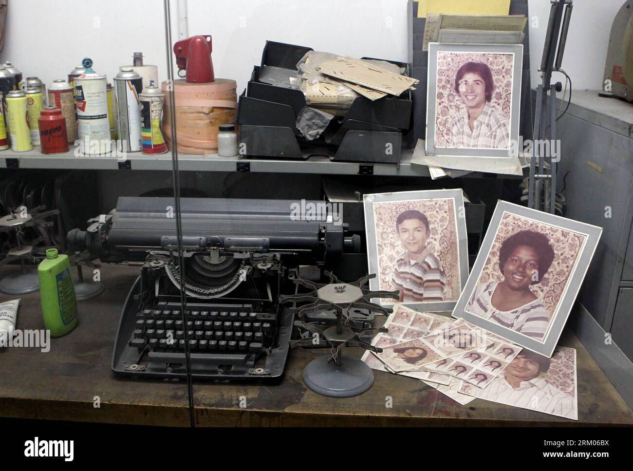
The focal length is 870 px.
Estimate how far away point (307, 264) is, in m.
1.559
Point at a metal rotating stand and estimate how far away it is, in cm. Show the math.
Location: (339, 335)
Edges: (332, 274), (339, 397)
Span in the image = √((339 - 332)² + (397 - 274)²) = 123 px
True span ≈ 20.6 cm
Depth = focal length × true span / span in the image = 870 × 20.6 / 123 = 145.7 cm
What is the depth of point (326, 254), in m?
1.544
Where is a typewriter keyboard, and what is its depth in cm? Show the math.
Location: (203, 331)
Edges: (133, 330), (274, 331)
Span in the image = √((274 - 133)² + (331 - 330)²) = 141 px
True span ≈ 24.2 cm
Depth = focal length × true span / span in the image = 870 × 24.2 / 141 = 149.3 cm
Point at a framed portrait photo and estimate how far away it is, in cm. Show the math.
Location: (527, 276)
Edges: (498, 334), (557, 216)
Span in the image = √((557 - 498)² + (334 - 216)²) = 132 px
True span ≈ 24.5 cm
Depth = focal length × true span / span in the image = 870 × 24.5 / 132 = 161.5 cm
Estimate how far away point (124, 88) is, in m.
1.461
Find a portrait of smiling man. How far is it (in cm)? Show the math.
Location: (529, 386)
Edges: (470, 388), (575, 403)
Span in the image = √((575 - 470)² + (403 - 388)²) = 106 px
True span ≈ 17.7 cm
Depth = focal length × true span / span in the image = 870 × 17.7 / 106 = 145.3 cm
